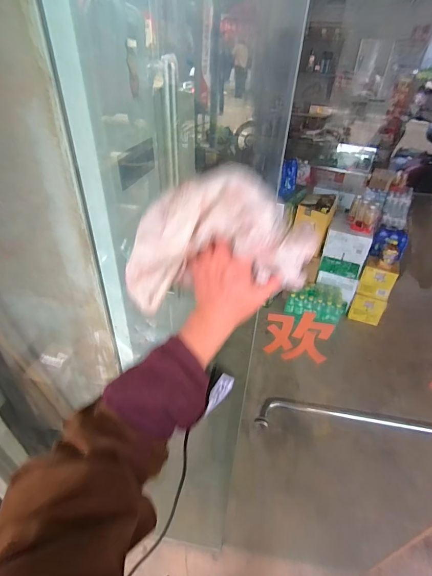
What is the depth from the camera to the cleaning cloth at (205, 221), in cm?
33.1
